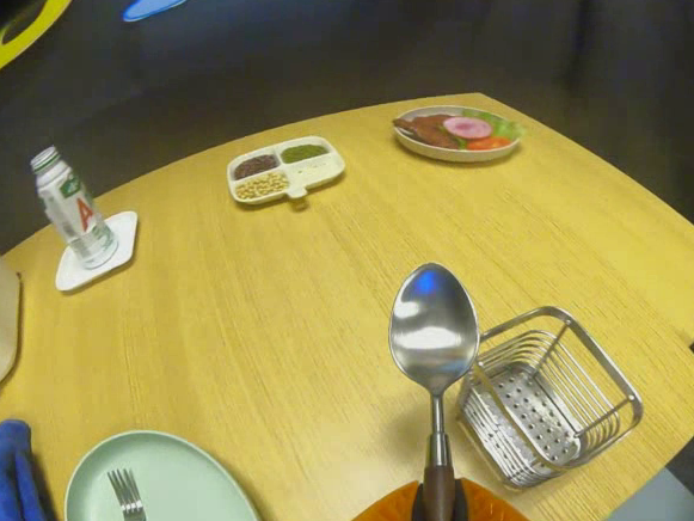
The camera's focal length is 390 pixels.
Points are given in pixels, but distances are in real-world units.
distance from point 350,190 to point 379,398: 33 cm.
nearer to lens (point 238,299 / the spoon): The spoon.
